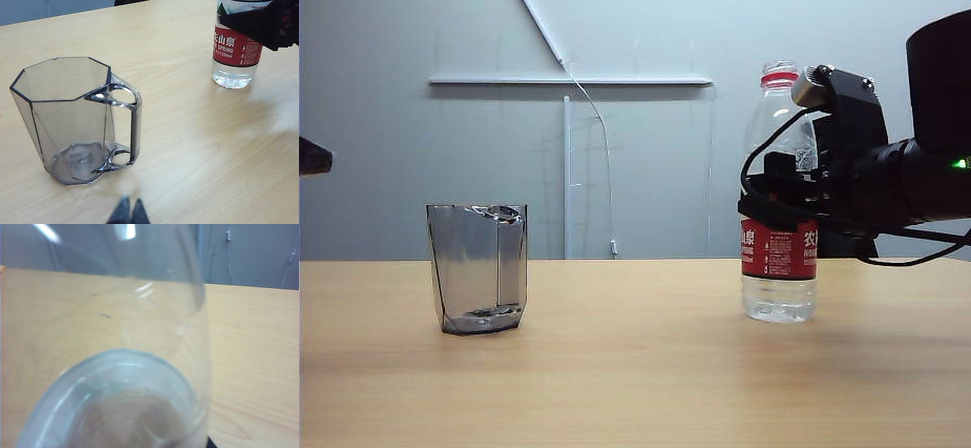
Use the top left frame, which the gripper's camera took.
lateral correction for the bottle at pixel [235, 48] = Right
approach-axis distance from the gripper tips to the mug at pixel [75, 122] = 12.0 cm
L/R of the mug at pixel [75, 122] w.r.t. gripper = Left
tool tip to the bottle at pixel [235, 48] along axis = 29.5 cm
